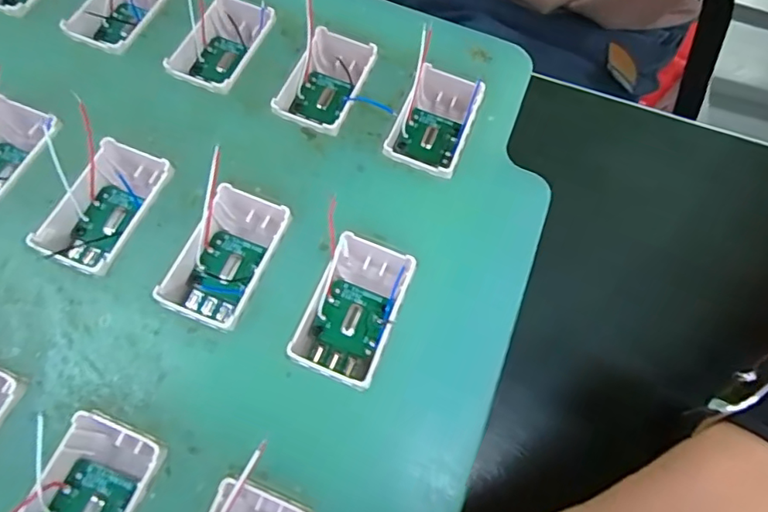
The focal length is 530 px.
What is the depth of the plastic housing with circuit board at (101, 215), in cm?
12.8
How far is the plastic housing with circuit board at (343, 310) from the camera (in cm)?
12.2
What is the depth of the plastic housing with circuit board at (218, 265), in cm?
12.7
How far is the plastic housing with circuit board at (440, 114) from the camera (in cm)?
14.6
